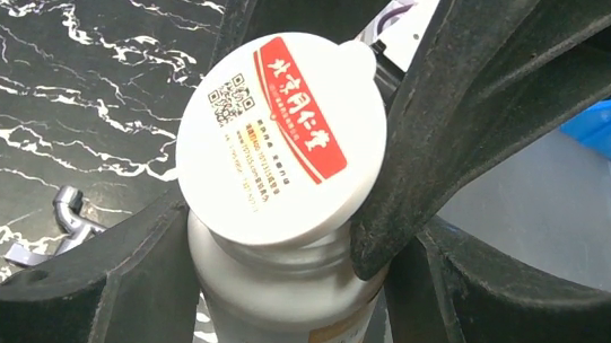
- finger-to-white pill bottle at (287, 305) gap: 2 inches.
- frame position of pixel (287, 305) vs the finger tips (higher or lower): Lower.
